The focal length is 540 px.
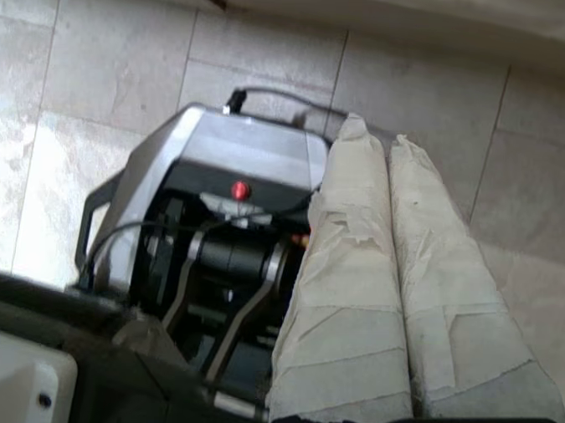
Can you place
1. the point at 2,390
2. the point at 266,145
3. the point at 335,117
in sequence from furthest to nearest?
the point at 335,117 → the point at 266,145 → the point at 2,390

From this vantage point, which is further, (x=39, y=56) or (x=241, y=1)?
(x=39, y=56)

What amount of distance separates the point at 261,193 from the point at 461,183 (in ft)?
1.385

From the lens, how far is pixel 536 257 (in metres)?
1.052

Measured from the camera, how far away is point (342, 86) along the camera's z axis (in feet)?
3.631

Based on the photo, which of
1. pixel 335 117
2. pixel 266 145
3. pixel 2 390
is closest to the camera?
pixel 2 390

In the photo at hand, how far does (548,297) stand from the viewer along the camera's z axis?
1058 mm

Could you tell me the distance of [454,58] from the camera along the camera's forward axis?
3.379 ft

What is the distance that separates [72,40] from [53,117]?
18.1cm

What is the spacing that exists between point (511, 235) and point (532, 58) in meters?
0.366

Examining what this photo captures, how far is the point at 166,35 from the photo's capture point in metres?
1.198

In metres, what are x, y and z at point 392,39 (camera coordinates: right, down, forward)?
(0.218, -0.340, 1.046)

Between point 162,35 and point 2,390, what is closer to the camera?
point 2,390

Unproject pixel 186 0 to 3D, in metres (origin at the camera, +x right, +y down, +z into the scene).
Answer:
(-0.190, -0.422, 1.095)

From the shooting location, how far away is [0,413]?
1.125ft

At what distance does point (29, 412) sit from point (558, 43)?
0.753 metres

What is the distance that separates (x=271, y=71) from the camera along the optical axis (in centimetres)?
114.4

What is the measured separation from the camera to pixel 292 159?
2.955 feet

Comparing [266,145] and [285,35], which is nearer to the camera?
[266,145]

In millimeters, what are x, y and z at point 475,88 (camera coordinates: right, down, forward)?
(381, -244, 1033)

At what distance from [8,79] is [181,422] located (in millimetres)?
1204

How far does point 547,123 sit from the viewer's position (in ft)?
3.303

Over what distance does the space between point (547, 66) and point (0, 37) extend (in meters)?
1.196
